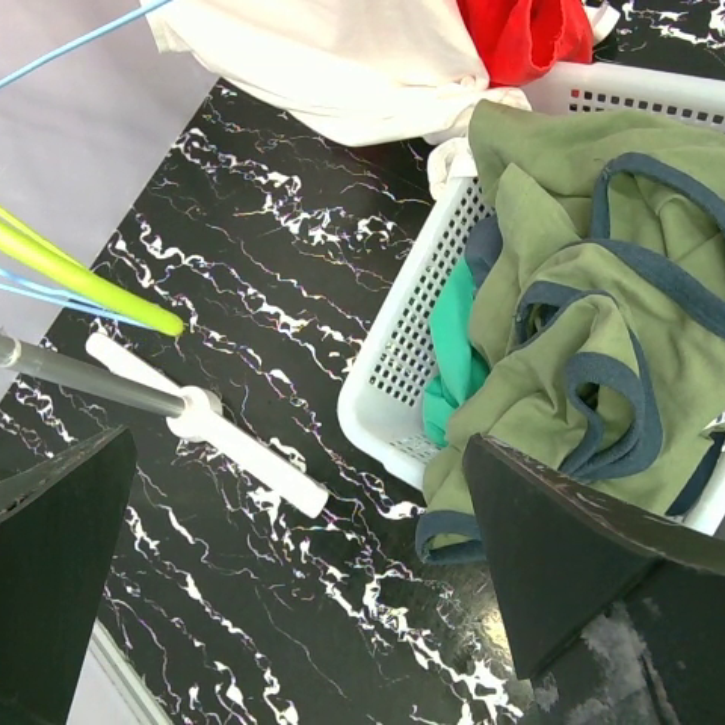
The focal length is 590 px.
<question>Which side should the gripper move toward to increase its distance from the green garment located at [691, 325]?</question>
<answer>left</answer>
<question>In which horizontal direction in the image should the gripper be moved to line up with the red cloth located at [523, 37]?</question>
<answer>right</answer>
<question>would the green garment located at [691, 325] travel farther from the camera or closer to it on its way to the basket located at [379, 407]?</question>
<answer>farther</answer>
<question>Which side of the basket located at [379, 407] are the gripper jaws on in the image, right or left?</question>
<answer>left</answer>
<question>In image coordinates, must the red cloth located at [523, 37] move up or down to reach the basket located at [379, 407]?</question>
<answer>down</answer>
